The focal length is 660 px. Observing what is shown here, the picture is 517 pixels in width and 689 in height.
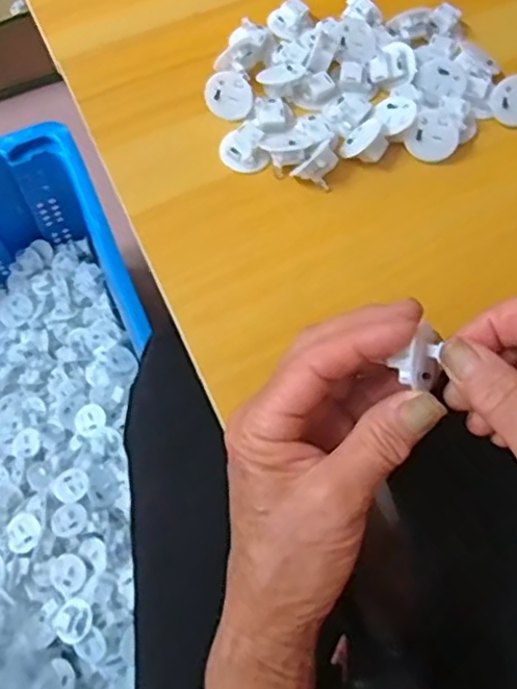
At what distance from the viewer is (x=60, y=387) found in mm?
782

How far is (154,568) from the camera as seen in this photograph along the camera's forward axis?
45.6cm

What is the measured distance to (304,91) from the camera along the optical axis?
1.364 ft

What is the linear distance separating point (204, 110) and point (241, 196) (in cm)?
7.3

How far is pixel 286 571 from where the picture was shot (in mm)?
292

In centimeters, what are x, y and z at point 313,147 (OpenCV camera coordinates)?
(3.4, -12.2, 39.2)

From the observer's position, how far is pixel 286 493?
0.30 metres

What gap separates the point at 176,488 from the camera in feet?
1.51

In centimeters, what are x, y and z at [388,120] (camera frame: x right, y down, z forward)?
(8.3, -14.3, 40.3)

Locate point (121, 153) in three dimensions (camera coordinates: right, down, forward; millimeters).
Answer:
(-90, -125, 412)

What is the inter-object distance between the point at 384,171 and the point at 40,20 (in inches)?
10.77

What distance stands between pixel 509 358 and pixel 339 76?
0.23 meters

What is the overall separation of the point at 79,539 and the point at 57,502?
40mm

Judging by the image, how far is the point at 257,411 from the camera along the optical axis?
30.0cm

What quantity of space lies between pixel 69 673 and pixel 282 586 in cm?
46.0

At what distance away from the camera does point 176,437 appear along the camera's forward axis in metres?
0.46

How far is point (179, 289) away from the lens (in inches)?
14.92
